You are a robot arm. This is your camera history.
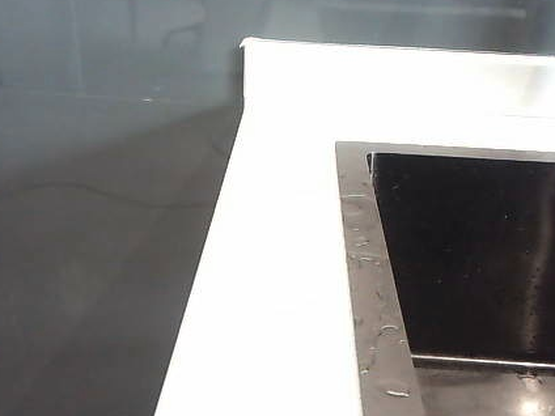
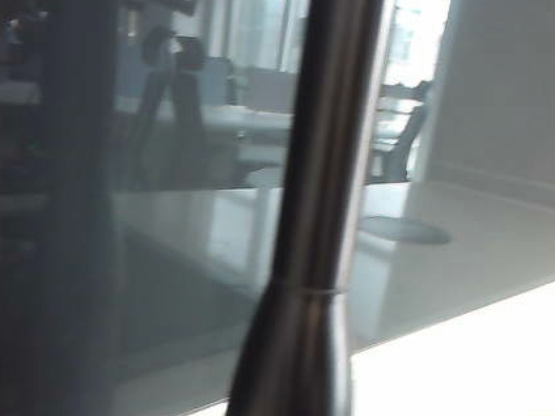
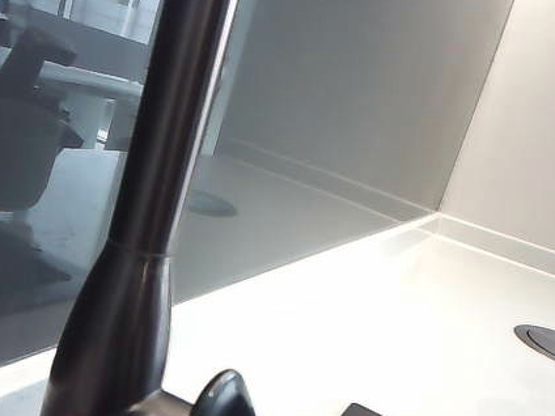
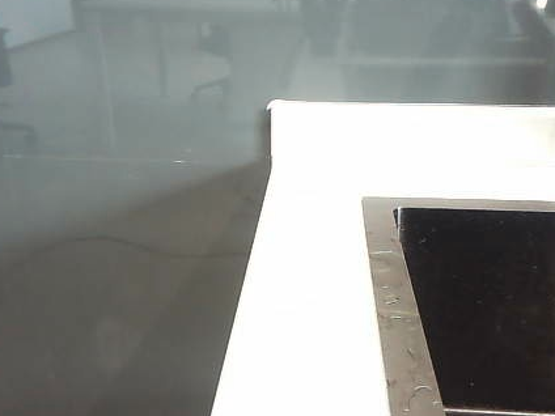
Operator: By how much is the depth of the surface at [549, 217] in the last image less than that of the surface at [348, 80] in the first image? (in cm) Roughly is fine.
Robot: 11cm.
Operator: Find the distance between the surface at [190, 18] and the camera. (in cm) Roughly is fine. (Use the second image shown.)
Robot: Approx. 23cm.
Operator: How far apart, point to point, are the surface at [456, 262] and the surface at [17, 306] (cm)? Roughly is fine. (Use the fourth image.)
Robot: Approx. 52cm.
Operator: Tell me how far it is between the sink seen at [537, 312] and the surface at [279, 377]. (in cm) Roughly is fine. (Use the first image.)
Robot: Approx. 38cm.
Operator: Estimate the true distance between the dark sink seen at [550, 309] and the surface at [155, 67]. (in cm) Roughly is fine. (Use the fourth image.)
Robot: Approx. 44cm.
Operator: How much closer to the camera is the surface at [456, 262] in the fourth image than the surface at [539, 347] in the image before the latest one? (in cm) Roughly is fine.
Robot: 24cm.
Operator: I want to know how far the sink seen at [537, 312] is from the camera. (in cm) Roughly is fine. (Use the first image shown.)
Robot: Approx. 54cm.
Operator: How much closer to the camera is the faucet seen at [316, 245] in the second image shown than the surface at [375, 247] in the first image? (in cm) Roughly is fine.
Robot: 17cm.
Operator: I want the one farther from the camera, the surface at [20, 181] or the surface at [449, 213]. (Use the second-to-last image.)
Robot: The surface at [449, 213].
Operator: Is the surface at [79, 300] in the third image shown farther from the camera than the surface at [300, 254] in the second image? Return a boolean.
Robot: True
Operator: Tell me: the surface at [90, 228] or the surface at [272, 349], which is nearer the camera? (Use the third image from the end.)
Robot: The surface at [272, 349].
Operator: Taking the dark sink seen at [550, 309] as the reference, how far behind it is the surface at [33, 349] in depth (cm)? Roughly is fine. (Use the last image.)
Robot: Approx. 23cm.
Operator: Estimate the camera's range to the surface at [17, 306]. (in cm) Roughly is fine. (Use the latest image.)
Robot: Approx. 72cm.
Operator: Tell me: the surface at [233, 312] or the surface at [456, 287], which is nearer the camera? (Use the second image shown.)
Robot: The surface at [233, 312].
